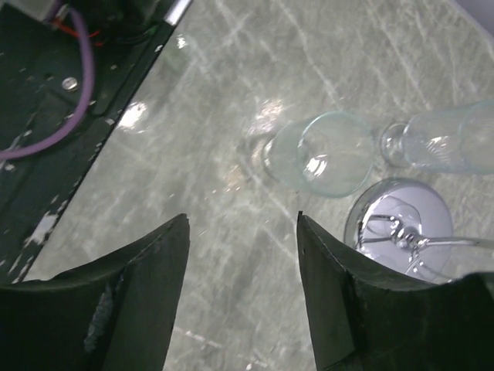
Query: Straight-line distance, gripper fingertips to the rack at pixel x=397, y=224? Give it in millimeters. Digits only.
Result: 278
